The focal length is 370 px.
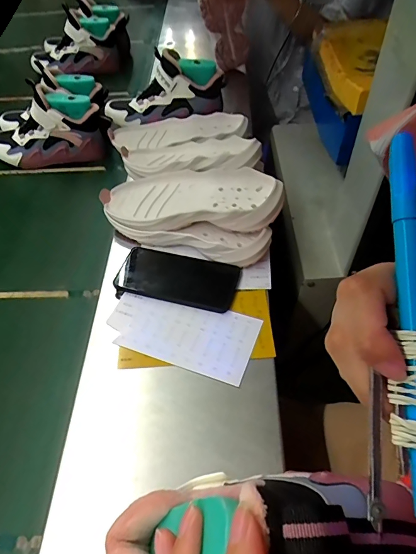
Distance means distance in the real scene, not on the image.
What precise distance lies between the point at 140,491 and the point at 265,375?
0.18 m

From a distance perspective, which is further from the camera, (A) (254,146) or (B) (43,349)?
(A) (254,146)

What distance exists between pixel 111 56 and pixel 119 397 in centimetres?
86.0

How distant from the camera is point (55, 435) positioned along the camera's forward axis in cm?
42.2

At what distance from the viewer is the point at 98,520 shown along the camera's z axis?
350mm

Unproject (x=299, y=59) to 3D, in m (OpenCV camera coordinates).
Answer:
(0.211, -0.497, 0.874)

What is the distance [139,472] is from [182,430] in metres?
0.06

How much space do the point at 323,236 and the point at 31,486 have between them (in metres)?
0.54

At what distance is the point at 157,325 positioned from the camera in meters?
0.48

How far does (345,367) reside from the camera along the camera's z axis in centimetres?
16.5

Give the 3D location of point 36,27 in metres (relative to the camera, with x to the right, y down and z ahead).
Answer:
(-0.736, -1.071, 1.662)

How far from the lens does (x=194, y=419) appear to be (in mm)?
401

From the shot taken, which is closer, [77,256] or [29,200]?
[77,256]

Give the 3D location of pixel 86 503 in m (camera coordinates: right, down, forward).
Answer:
(-0.121, 0.227, 0.363)

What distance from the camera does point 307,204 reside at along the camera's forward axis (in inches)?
26.19

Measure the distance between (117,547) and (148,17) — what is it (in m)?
1.35

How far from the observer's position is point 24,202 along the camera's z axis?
2.316 feet

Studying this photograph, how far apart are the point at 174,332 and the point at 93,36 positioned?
0.80 meters

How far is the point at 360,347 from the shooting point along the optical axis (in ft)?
0.48

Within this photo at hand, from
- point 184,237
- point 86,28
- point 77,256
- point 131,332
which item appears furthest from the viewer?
point 86,28

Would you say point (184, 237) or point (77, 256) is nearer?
point (184, 237)

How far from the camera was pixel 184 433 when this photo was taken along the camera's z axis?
392 mm

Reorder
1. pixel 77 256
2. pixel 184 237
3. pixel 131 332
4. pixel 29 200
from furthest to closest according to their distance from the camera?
pixel 29 200
pixel 77 256
pixel 184 237
pixel 131 332
